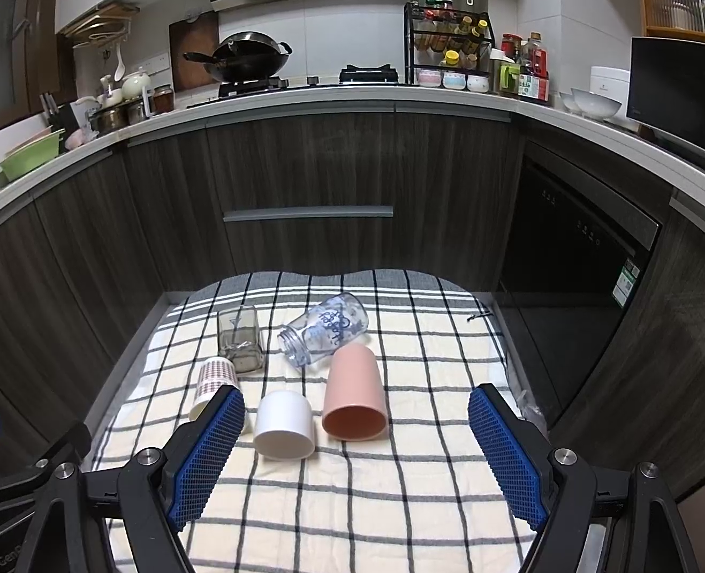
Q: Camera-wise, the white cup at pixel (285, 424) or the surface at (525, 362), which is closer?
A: white cup at pixel (285, 424)
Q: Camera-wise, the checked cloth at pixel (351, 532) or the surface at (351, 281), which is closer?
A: checked cloth at pixel (351, 532)
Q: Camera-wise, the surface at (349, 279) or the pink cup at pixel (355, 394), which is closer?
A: pink cup at pixel (355, 394)
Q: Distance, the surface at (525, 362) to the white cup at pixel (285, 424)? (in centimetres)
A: 86.3
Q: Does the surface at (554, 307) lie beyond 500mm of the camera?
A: yes
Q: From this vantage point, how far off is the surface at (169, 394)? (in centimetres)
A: 42.0
